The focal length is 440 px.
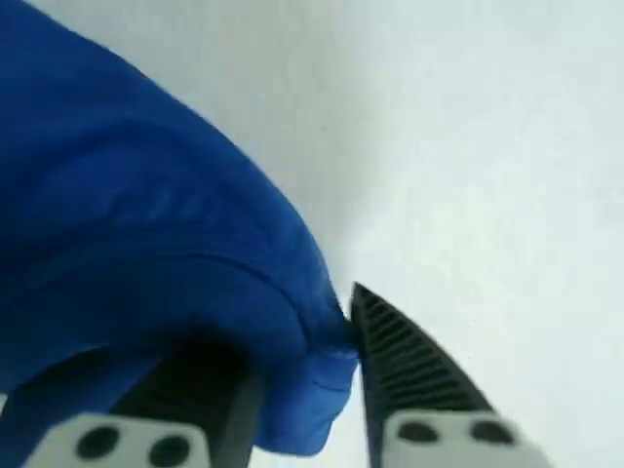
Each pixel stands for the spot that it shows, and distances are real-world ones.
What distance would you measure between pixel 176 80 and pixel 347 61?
0.049 metres

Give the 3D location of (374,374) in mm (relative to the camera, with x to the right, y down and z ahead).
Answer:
(12, 30, 94)

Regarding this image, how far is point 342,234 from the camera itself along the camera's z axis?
0.472ft

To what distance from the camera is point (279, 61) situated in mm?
127

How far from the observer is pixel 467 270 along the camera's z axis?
0.155 m

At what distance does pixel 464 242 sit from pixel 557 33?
0.072 m

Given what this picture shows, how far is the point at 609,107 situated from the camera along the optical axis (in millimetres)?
149

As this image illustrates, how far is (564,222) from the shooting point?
0.157 m

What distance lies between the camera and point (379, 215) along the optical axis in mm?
144

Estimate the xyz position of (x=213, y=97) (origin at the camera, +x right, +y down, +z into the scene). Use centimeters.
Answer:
(-3.1, -4.0, 12.7)

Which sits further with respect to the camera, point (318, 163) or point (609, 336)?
point (609, 336)

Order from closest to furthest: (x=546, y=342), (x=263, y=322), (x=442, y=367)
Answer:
(x=442, y=367) → (x=263, y=322) → (x=546, y=342)

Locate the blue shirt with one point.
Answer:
[145,253]

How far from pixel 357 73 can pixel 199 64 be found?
4.6 centimetres

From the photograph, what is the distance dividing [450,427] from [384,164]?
86 mm

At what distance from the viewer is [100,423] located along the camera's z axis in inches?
2.87

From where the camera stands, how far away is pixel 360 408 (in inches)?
6.29

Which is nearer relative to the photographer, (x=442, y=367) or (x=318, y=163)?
(x=442, y=367)
